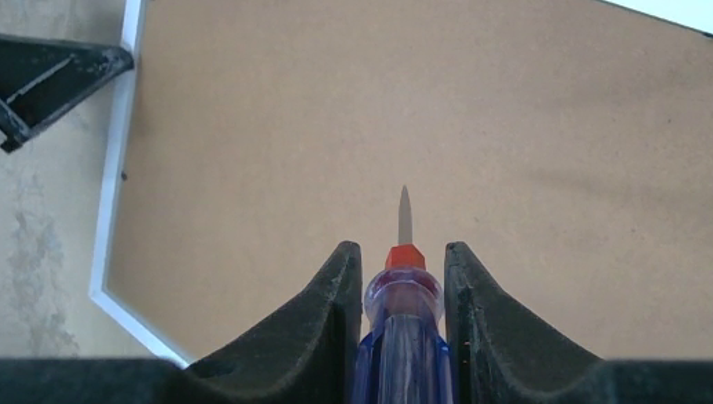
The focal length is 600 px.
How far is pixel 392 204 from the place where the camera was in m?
0.32

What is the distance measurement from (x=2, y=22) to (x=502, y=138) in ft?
1.53

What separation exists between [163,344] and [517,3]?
14.09 inches

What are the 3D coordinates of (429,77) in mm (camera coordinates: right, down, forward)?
(37, -61, 293)

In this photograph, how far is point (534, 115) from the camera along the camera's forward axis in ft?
0.87

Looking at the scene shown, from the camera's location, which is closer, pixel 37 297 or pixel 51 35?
pixel 51 35

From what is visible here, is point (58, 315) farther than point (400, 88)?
Yes

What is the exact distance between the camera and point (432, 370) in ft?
0.37

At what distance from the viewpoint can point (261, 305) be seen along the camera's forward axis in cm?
39.2

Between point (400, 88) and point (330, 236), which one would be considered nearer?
point (400, 88)

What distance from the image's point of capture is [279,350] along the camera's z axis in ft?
0.27

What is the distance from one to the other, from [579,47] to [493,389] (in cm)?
21.6

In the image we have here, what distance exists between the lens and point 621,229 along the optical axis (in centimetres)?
25.0

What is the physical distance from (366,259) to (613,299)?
0.438 feet

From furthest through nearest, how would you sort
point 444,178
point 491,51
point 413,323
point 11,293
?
1. point 11,293
2. point 444,178
3. point 491,51
4. point 413,323

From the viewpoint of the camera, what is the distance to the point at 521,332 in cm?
8.7

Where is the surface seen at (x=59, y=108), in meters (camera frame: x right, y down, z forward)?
(-0.187, -0.060, 0.396)

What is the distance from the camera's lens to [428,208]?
1.003ft

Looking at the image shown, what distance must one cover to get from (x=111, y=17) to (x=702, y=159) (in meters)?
0.40

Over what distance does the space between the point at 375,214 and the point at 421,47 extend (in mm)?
92

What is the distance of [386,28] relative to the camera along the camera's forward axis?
303 millimetres

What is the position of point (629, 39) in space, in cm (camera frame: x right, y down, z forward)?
(11.3, -6.7, 23.6)

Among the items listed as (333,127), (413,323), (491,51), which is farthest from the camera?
(333,127)
